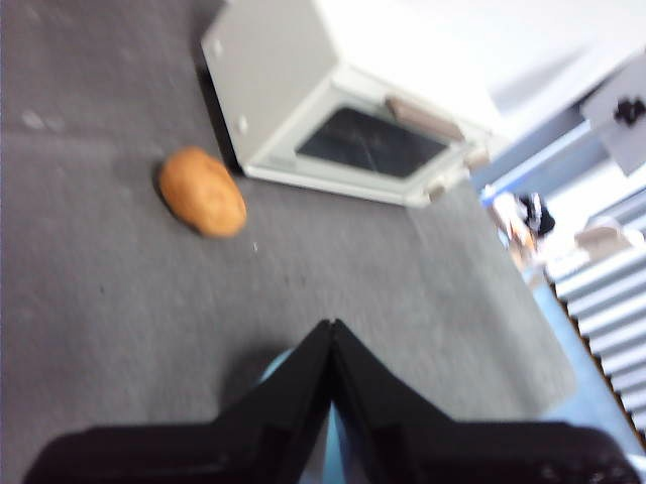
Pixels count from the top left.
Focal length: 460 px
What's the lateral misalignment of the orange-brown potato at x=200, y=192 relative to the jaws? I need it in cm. 12.1 cm to the left
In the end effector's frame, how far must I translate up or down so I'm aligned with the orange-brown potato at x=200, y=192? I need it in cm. 3.4 cm down
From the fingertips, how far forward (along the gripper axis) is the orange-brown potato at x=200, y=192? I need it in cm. Approx. 30.8 cm
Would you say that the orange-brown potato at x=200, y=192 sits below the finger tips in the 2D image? No
